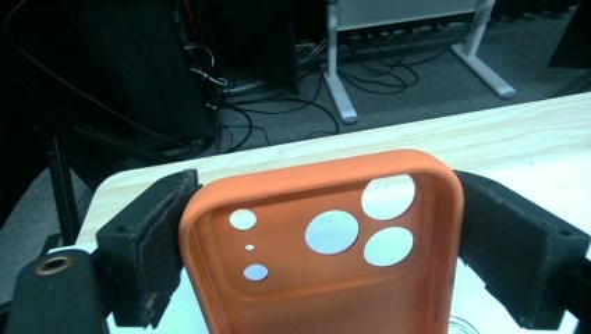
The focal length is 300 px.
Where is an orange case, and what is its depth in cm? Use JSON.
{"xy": [325, 294], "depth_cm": 8.9}
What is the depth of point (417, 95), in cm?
141.7
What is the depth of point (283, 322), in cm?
9.2
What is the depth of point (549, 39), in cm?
164.4
